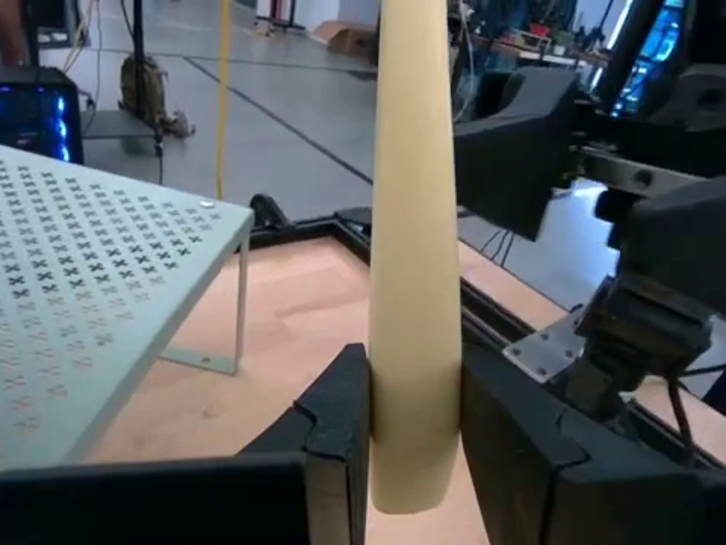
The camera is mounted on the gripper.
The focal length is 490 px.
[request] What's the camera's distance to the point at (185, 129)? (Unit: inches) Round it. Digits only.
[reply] 125
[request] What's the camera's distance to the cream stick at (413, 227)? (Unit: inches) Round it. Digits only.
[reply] 3
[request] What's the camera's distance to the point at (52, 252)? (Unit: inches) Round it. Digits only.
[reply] 10
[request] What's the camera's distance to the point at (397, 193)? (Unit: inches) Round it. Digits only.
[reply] 3
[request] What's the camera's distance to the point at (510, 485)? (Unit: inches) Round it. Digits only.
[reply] 3
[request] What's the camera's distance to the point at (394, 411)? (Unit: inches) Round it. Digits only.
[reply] 4
